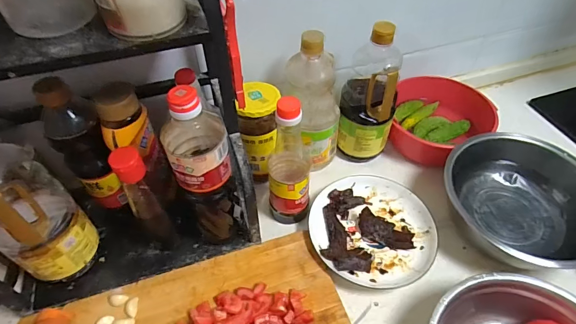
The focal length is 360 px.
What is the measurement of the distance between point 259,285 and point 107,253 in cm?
24.8

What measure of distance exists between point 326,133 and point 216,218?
0.766ft

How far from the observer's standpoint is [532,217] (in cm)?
60.5

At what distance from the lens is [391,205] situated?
2.062 ft

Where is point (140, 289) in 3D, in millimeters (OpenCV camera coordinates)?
(-215, 187, 521)

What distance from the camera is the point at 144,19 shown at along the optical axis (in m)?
0.330

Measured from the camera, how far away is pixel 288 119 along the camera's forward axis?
0.455 metres

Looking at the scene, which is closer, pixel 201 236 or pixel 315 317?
pixel 315 317

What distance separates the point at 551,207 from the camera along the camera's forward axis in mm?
610

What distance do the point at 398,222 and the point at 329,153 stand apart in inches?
6.81

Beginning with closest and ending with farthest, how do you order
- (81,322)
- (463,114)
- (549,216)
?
(81,322) → (549,216) → (463,114)

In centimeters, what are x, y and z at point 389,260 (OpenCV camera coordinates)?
(15.9, 15.6, 55.9)

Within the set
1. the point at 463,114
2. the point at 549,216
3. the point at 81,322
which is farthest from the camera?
the point at 463,114

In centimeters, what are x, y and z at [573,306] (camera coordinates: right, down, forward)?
(36.8, 18.7, 45.9)

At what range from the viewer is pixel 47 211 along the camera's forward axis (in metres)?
0.450

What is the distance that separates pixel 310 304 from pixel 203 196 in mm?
217

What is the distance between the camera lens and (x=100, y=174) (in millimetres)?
524

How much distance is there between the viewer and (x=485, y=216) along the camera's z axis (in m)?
0.616

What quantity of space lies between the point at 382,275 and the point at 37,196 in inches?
19.13

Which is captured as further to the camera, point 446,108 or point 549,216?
point 446,108

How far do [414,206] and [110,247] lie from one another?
1.652ft

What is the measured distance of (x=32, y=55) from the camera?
0.331 m

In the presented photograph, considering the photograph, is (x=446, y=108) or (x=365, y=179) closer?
(x=365, y=179)
